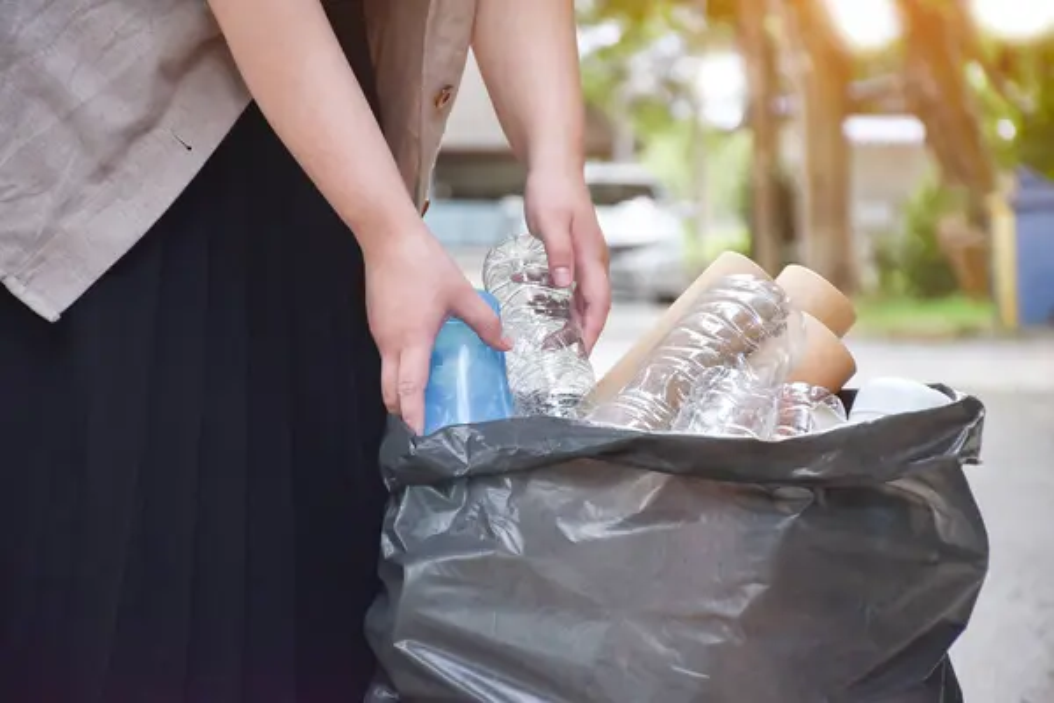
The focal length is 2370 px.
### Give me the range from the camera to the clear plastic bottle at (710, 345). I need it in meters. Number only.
1.839

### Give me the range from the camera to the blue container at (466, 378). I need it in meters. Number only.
1.746

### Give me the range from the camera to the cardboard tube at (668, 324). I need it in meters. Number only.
1.915

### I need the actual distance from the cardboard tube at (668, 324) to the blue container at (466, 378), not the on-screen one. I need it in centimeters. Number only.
23.6

